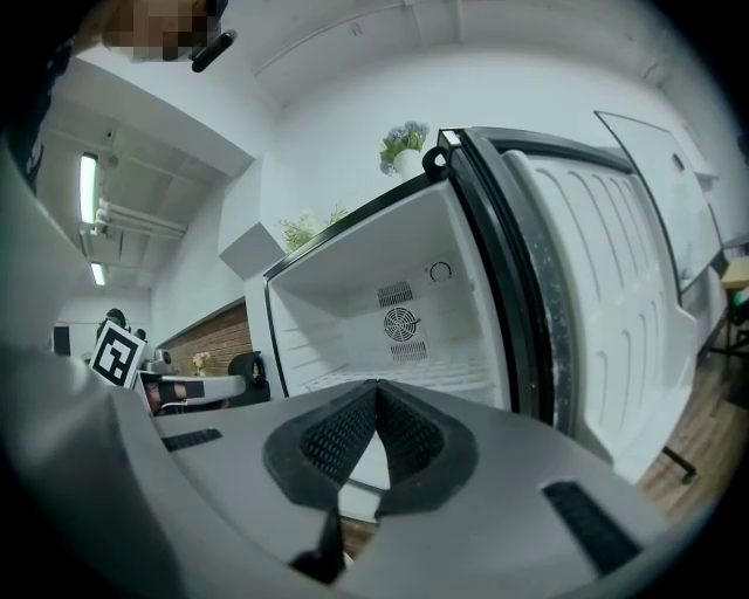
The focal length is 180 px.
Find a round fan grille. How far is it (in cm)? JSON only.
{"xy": [402, 323], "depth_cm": 39.9}
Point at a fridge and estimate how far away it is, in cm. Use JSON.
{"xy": [510, 280], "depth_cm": 10.5}
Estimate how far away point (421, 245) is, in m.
0.289
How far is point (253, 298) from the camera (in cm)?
84.9
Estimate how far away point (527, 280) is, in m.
0.096
